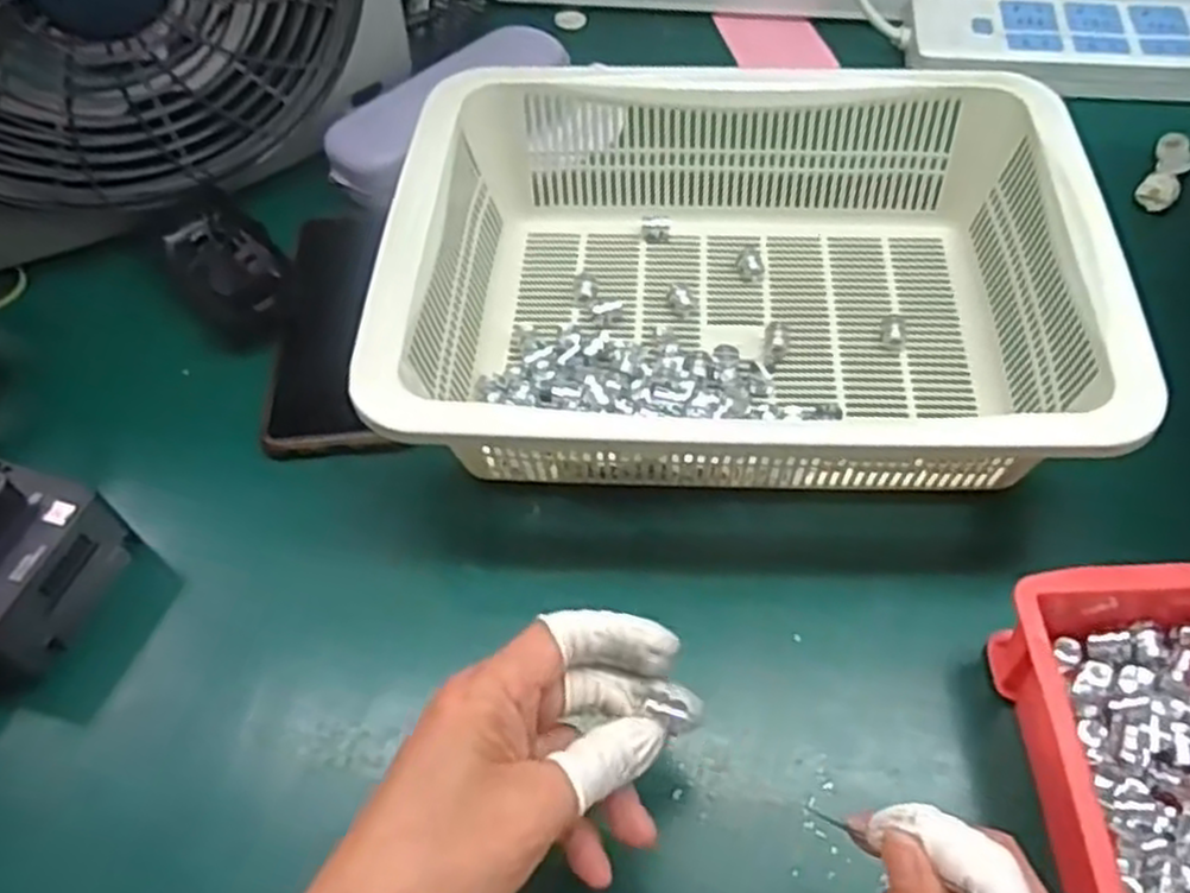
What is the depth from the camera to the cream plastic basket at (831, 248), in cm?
46.5
